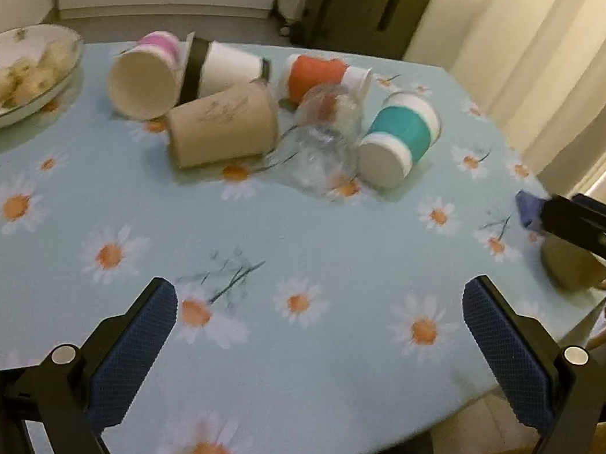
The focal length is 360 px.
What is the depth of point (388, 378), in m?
0.224
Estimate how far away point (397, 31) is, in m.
1.229
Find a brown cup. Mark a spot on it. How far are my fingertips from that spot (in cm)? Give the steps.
Where the fingertips would meet: pixel (323, 275), depth ≈ 13.1 cm
Brown cup: pixel (235, 122), depth ≈ 27.9 cm
Ahead = object depth - fingertip depth = 27.9 - 13.1 = 14.8 cm
Right of the fingertips ≈ -7.0 cm
Down from the fingertips ≈ -8.3 cm
Straight-line distance = sqrt(ahead^2 + right^2 + down^2) = sqrt(14.8^2 + (-7.0)^2 + (-8.3)^2) = 18.4 cm
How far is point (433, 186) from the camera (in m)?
0.386
